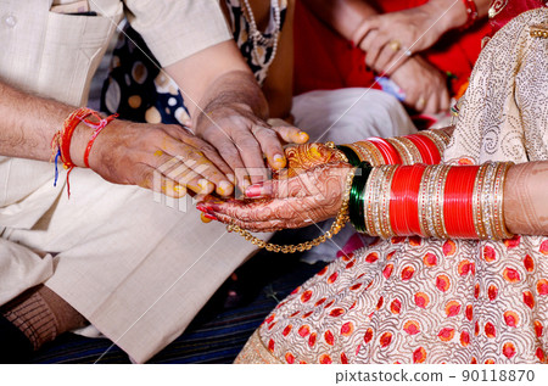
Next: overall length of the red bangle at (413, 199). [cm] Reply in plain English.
6.3 cm end to end.
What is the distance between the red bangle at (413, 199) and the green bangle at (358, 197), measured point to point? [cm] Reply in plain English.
About 5.3 cm, straight-line.
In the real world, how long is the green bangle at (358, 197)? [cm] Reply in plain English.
Somewhere around 6.3 cm.
